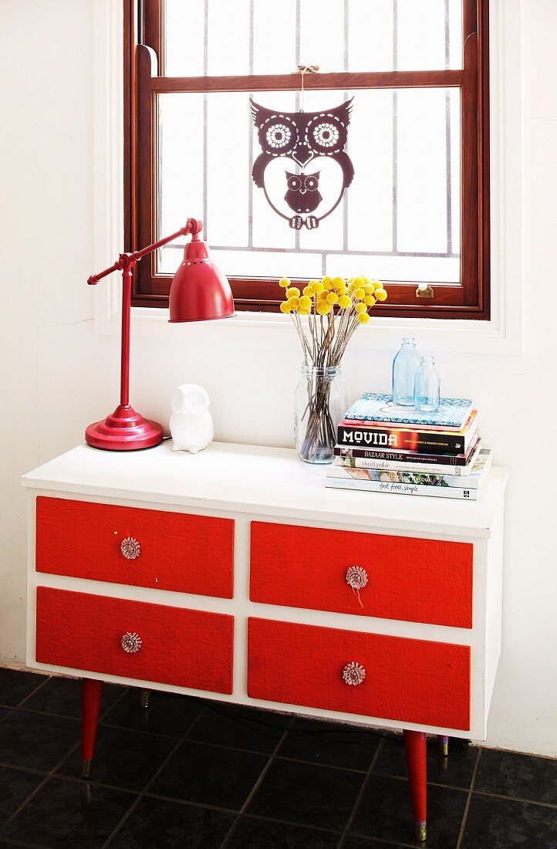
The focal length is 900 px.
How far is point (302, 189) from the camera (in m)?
2.416
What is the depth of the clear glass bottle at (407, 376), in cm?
224.8
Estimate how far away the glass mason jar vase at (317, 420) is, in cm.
227.7
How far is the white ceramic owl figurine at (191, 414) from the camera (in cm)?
237.3
